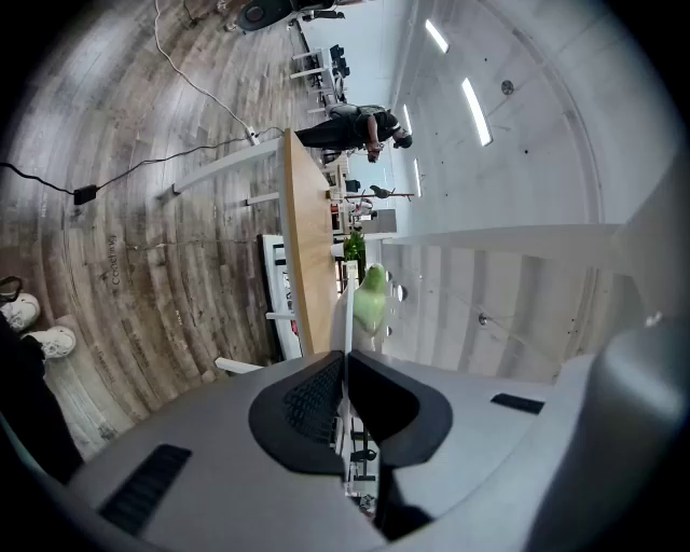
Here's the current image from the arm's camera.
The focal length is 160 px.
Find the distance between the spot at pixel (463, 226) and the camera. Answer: 3.58 meters or so.
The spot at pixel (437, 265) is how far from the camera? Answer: 4.99 meters or so.
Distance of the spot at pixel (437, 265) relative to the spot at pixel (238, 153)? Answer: About 5.70 meters, straight-line.
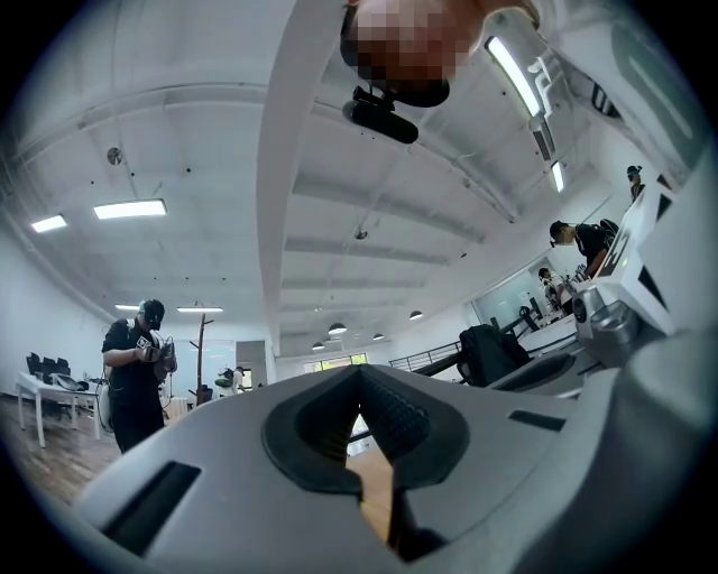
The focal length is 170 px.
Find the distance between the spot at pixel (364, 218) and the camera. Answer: 2.92 meters or so.
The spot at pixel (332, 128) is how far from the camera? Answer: 1.64 meters or so.
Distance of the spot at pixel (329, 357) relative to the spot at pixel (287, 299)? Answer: About 2.86 meters, straight-line.
